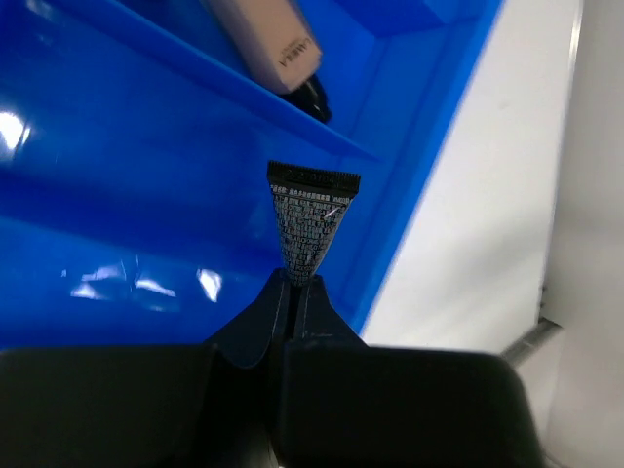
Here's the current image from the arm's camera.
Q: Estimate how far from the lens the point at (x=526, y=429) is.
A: 3.0 cm from the camera.
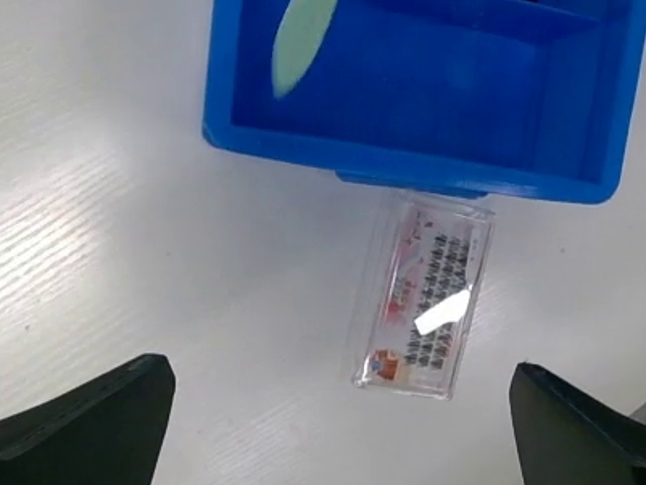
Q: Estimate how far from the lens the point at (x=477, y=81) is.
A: 36.5 cm from the camera.
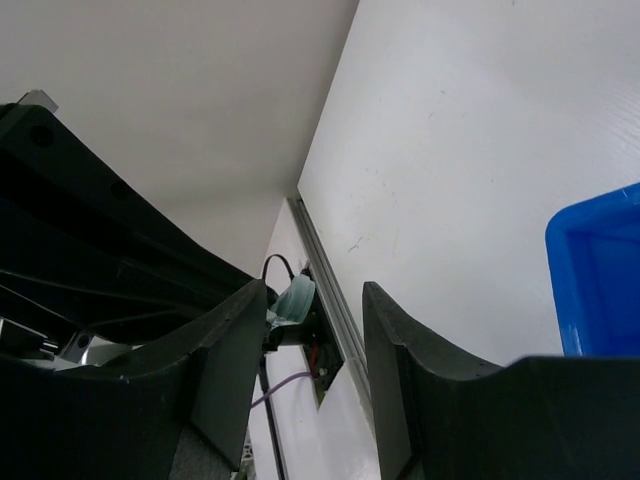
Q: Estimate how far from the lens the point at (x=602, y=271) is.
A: 19.2 cm from the camera.
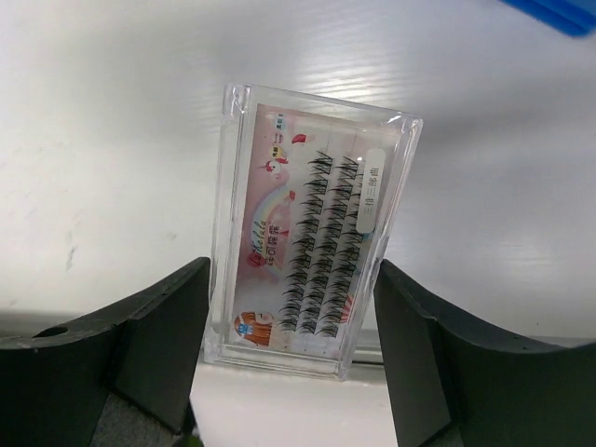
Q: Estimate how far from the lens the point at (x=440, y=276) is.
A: 25.9 cm from the camera.
